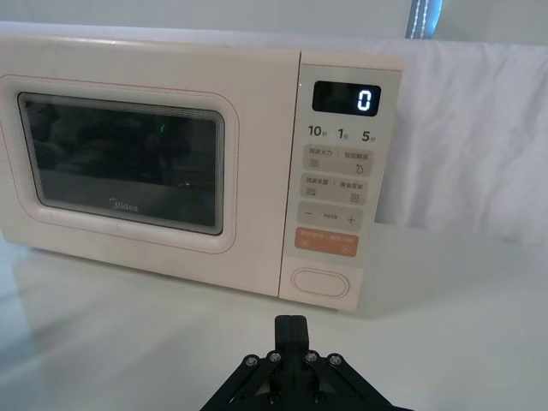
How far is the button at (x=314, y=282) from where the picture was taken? Along the camera's viewing axis, the button at (x=314, y=282) is 33.5 cm out.
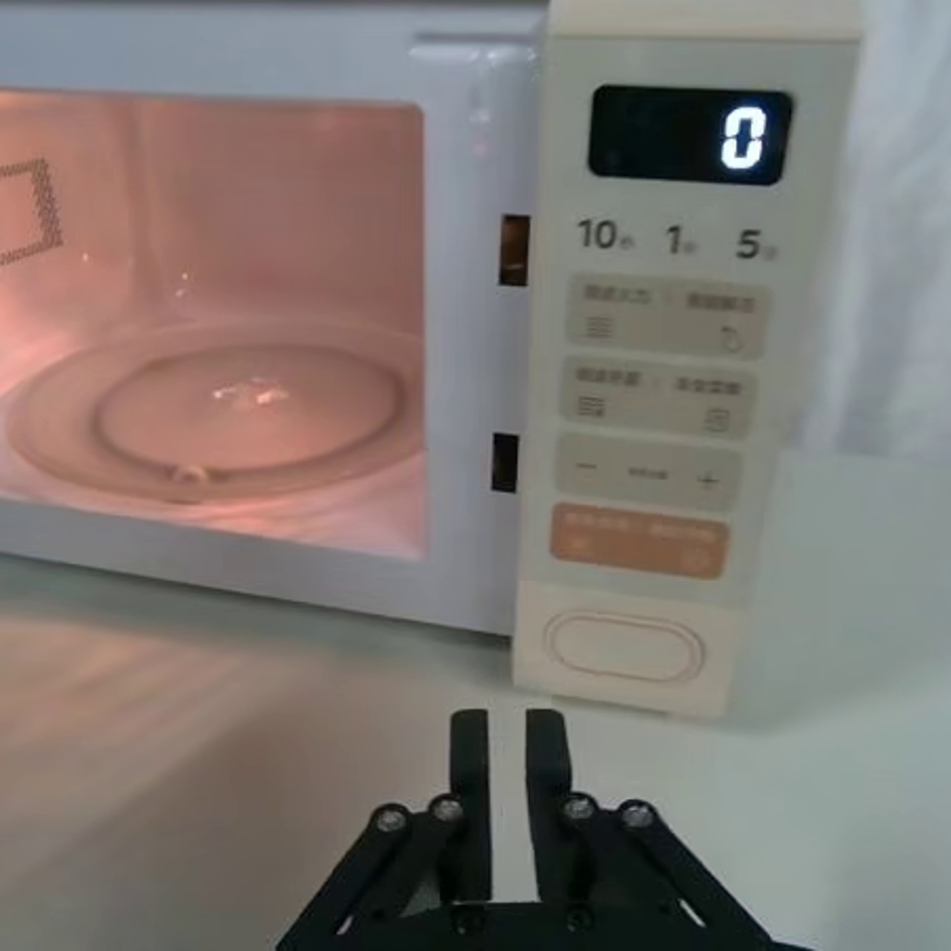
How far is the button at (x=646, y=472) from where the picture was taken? Along the camera's viewing axis, the button at (x=646, y=472) is 26.7 cm out.
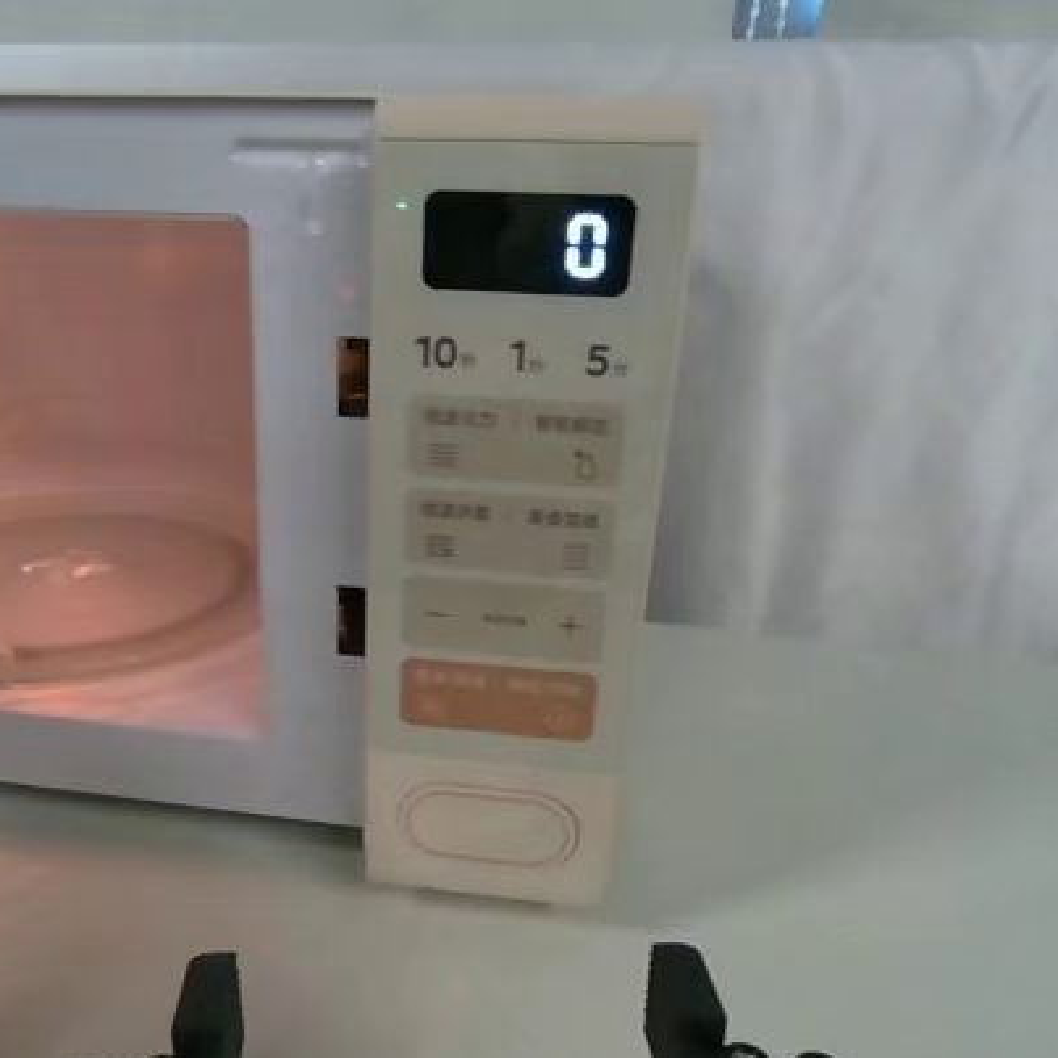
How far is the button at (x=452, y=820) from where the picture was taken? Along the camera's viewing axis, the button at (x=452, y=820) is 33.2 cm out.
